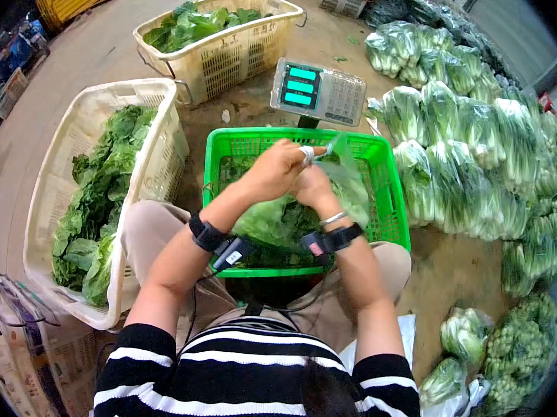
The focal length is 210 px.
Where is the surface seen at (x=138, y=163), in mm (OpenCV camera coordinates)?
(-313, -102, 398)

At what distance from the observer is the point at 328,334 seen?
0.38m

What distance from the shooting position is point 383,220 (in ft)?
2.23

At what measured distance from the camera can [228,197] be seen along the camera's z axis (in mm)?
287

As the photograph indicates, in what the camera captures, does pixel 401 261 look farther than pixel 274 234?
No

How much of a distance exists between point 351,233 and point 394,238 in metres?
0.39

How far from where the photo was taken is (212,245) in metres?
0.30

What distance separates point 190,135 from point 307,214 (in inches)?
26.52

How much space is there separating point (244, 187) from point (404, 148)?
0.80m

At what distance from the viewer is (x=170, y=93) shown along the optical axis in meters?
0.45

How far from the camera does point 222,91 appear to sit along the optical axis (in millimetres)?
859

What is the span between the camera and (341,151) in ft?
1.55

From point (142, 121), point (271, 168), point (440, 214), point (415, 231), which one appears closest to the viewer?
point (271, 168)

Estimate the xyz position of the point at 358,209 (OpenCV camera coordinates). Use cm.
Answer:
(19.7, 0.3, 50.4)

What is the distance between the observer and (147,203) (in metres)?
0.35

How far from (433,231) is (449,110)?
2.004ft

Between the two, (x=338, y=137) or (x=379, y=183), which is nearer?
(x=338, y=137)

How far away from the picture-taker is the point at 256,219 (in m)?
0.48

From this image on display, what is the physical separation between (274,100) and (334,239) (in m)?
0.37

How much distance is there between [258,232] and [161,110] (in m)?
0.39

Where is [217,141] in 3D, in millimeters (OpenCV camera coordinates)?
(-177, -195, 587)

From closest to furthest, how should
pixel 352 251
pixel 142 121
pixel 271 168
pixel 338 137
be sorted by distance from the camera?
1. pixel 271 168
2. pixel 352 251
3. pixel 338 137
4. pixel 142 121

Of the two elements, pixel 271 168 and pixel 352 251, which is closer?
pixel 271 168
